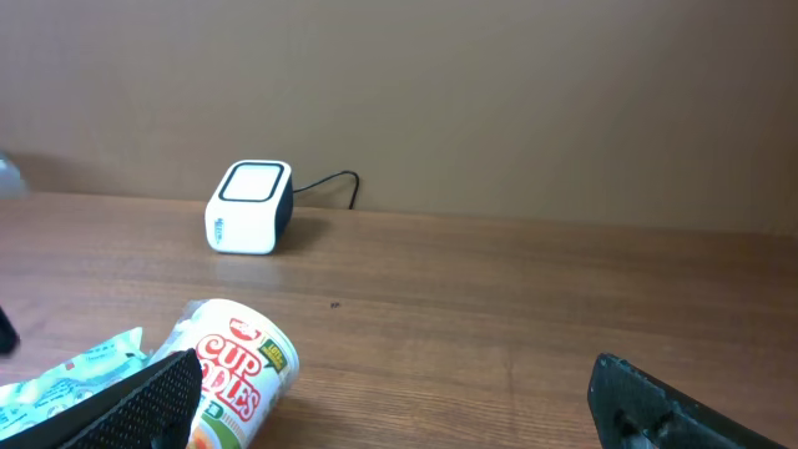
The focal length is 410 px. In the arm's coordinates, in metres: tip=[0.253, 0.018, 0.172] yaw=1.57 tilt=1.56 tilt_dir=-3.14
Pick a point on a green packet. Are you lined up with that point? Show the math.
Green packet: at (38, 398)
Where the gripper would land if lowered vertically: below the image
Gap right in the image ~ -0.246 m
Gap up in the image ~ 0.127 m
Image right, in the arm's axes = (cos(yaw), sin(yaw)) = (cos(1.57), sin(1.57)) = (0.001, 1.000)
Image up, in the arm's axes = (-sin(yaw), cos(yaw)) = (-1.000, 0.001)
Move = gap right * image right + gap up * image up = -0.246 * (0.001, 1.000) + 0.127 * (-1.000, 0.001) = (-0.127, -0.246) m
New position = tip + move = (0.253, 0.018) + (-0.127, -0.246) = (0.126, -0.228) m
Distance to move = sqrt((-0.127)**2 + (-0.246)**2) = 0.277 m
Lined up (within 0.02 m)? 0.277 >= 0.02, so no
